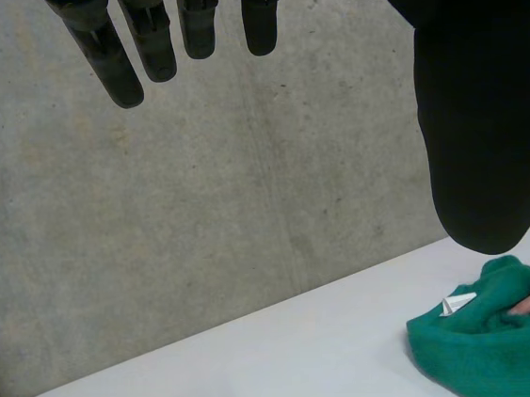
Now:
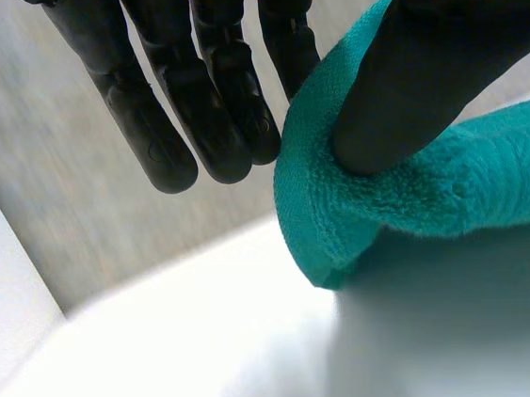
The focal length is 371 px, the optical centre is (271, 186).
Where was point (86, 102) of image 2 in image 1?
[64, 213]
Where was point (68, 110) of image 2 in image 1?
[46, 219]
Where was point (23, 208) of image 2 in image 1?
out of view
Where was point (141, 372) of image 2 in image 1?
out of view
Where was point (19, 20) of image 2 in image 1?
[15, 138]
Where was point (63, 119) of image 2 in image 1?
[40, 226]
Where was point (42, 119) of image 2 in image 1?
[20, 224]
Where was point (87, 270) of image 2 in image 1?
[36, 364]
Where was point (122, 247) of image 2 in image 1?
[75, 344]
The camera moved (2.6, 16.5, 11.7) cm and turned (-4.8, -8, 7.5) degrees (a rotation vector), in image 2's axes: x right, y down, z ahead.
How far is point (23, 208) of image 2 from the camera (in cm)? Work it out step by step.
In image 1: out of view, so can't triangulate
Depth ≈ 58.1 cm
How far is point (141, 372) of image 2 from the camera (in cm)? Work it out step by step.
In image 1: out of view, so can't triangulate
Depth ≈ 33.4 cm
